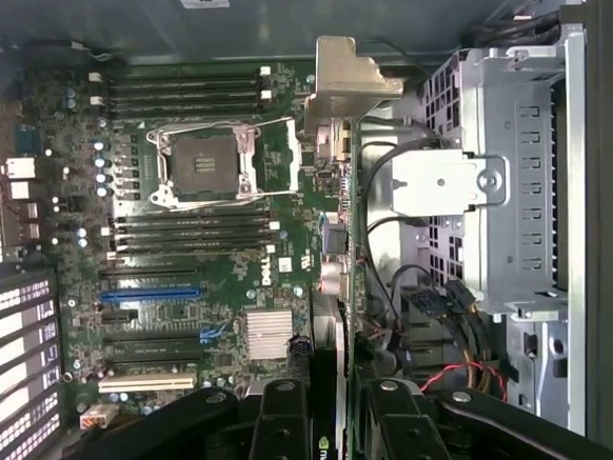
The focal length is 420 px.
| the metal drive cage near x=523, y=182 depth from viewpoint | 304 mm |
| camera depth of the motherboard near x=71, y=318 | 385 mm |
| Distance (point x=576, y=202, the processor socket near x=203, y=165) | 290 mm |
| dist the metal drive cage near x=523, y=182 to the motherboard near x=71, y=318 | 406 mm |
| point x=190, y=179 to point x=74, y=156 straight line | 107 mm |
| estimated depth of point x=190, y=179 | 377 mm |
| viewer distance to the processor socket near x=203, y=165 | 376 mm |
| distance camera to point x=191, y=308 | 386 mm |
